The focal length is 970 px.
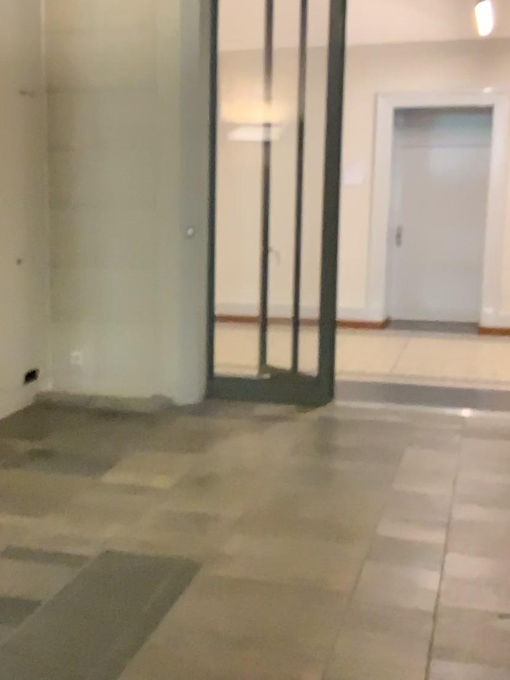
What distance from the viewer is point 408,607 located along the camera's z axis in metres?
3.60

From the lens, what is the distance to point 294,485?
498 centimetres

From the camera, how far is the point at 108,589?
3.66m

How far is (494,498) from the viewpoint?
15.9ft

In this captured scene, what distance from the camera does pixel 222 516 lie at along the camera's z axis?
14.7 ft
